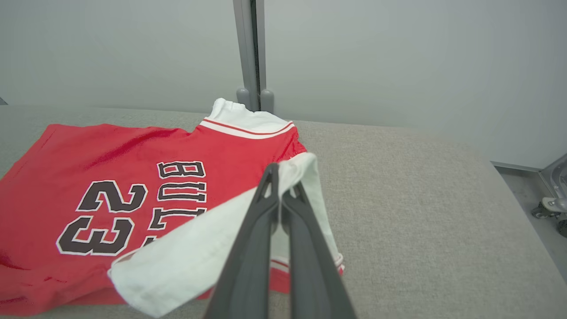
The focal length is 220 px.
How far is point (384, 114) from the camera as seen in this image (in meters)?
0.639

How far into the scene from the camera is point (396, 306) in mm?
198

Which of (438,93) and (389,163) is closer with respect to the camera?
(389,163)

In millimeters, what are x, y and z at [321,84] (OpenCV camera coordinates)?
(107, -196, 589)

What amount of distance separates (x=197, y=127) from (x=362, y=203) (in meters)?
0.261

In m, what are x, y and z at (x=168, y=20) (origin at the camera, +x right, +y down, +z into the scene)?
(-0.267, -0.322, 0.499)

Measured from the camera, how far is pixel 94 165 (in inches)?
11.17

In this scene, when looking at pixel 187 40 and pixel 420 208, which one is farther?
pixel 187 40

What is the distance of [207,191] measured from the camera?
0.263 meters

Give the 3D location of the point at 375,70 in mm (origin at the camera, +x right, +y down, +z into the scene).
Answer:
(235, -216, 539)

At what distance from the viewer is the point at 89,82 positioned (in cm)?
65.8

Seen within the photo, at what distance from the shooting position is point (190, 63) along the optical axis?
57.8cm

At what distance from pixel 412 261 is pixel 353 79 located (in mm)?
467

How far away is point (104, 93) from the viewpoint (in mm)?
687

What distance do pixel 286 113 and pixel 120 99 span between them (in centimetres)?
55.4

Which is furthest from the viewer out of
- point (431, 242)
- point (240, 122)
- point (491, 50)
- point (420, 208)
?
point (491, 50)

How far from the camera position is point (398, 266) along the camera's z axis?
0.221m

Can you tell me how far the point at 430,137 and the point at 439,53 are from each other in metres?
0.265

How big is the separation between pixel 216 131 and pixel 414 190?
0.292 m

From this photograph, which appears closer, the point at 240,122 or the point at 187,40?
the point at 240,122

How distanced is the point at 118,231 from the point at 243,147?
17.7cm

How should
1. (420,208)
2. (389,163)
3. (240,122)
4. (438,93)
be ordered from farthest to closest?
(438,93), (240,122), (389,163), (420,208)

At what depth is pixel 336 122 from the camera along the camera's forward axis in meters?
0.683
